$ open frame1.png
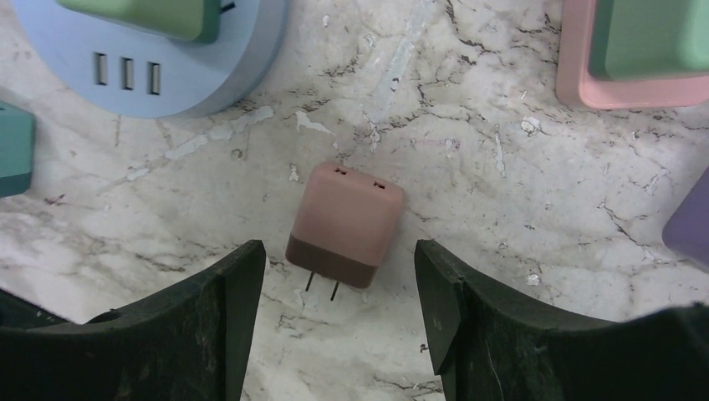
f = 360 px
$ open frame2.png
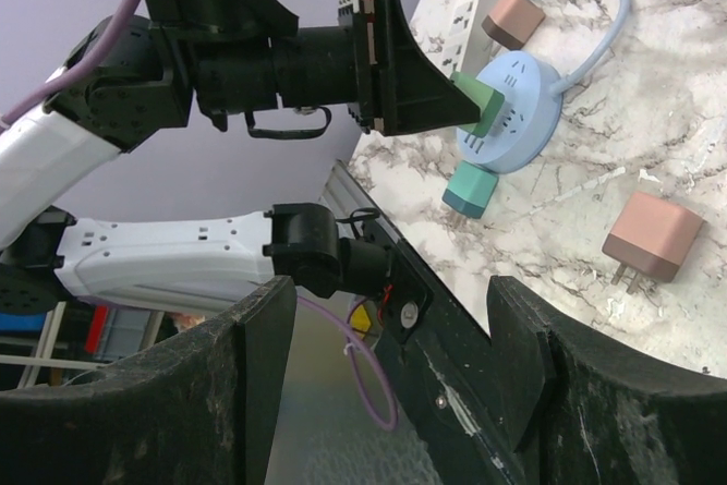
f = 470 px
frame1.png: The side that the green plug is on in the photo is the left.
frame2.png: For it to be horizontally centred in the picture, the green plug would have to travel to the left.
